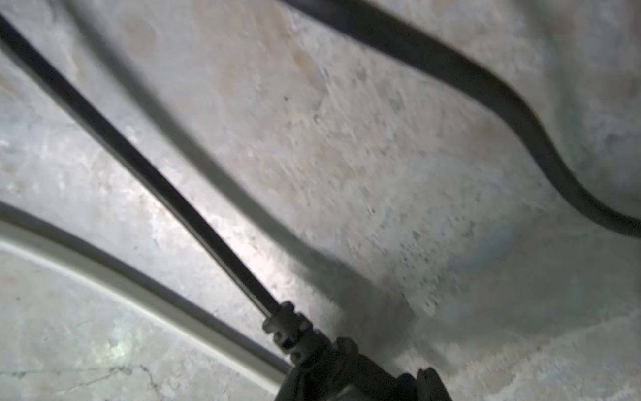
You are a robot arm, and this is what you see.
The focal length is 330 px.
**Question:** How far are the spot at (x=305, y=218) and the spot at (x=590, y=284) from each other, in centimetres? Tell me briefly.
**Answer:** That's roughly 8.8 centimeters.

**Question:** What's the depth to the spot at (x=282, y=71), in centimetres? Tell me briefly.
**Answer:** Close to 8.0 centimeters.

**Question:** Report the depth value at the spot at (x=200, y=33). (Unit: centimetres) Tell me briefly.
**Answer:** Around 7.9 centimeters.

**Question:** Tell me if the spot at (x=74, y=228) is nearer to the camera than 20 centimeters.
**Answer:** Yes

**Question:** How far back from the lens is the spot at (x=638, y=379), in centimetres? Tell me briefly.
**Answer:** The spot at (x=638, y=379) sits about 10.5 centimeters away.

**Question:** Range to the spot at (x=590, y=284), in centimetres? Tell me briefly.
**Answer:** 9.3 centimeters.

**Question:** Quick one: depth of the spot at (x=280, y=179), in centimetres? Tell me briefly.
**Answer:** 9.0 centimeters.

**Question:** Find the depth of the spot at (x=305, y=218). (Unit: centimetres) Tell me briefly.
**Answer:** Approximately 9.3 centimeters.

